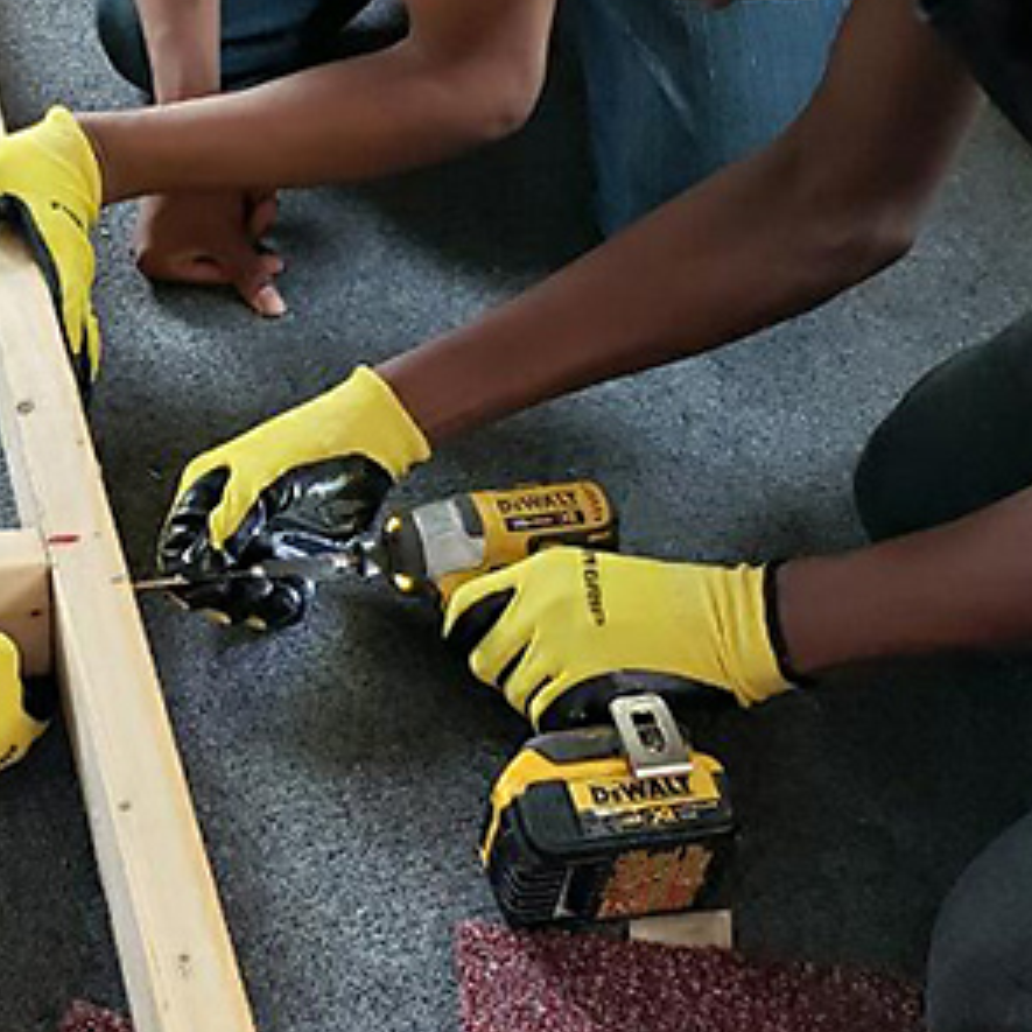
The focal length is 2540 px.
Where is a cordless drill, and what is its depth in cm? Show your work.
Pixel: (589, 750)
Opposite edges: (463, 495), (652, 911)
Apparent size = sqrt((652 - 463)^2 + (911 - 495)^2) = 457 px
Physical size: about 19.9 cm
Depth = focal length * physical size / apparent size = 2540 * 19.9 / 457 = 110.6 cm
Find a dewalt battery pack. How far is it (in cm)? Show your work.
Pixel: (606, 830)
Opposite edges: (484, 841), (732, 820)
Apparent size = sqrt((732 - 484)^2 + (841 - 820)^2) = 249 px
Physical size: about 10.7 cm
Depth = focal length * physical size / apparent size = 2540 * 10.7 / 249 = 109.1 cm
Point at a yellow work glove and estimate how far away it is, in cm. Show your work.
Pixel: (617, 631)
Opposite edges: (446, 627), (774, 634)
Apparent size = sqrt((774 - 446)^2 + (634 - 627)^2) = 328 px
Physical size: about 15.3 cm
Depth = focal length * physical size / apparent size = 2540 * 15.3 / 328 = 118.5 cm
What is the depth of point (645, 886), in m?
1.114
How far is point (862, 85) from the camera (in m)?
1.181
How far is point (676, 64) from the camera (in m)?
1.434
